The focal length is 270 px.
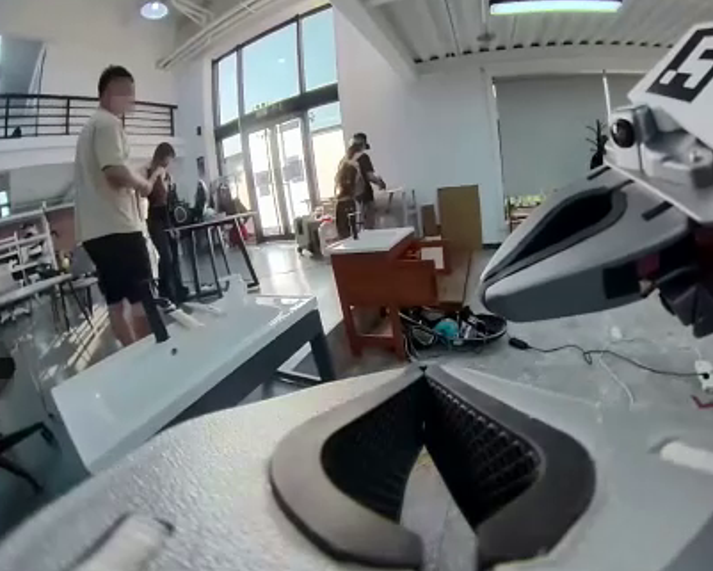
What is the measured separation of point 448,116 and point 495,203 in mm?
1443

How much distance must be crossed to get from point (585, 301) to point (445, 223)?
3.92 meters

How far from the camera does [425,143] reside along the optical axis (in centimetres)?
342.9

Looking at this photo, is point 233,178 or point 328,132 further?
point 233,178

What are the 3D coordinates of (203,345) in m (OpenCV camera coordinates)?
(-0.410, 0.168, 0.718)

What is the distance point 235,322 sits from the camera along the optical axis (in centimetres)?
83.1

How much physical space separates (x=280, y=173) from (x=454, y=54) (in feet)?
12.60

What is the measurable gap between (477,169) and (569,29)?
2.28m

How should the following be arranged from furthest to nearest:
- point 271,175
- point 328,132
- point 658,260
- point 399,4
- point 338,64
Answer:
point 271,175, point 328,132, point 338,64, point 399,4, point 658,260

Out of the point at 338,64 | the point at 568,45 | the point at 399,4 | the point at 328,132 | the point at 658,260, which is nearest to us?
the point at 658,260

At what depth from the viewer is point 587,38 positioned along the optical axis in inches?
66.58

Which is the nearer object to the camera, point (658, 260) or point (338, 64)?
point (658, 260)

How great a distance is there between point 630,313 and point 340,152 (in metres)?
4.67

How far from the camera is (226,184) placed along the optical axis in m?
5.49

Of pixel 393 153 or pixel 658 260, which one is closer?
pixel 658 260

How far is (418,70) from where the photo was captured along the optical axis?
9.958ft

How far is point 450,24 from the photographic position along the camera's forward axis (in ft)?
6.45

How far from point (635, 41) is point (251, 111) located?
6.87 metres

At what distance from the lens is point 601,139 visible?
2.19 metres

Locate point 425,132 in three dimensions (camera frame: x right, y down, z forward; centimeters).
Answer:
(92.5, -219.7, 337.2)

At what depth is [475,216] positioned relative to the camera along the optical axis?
3476 mm

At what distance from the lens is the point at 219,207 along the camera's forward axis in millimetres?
5453

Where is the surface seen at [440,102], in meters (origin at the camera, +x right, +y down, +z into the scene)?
(1.084, -2.590, 3.118)
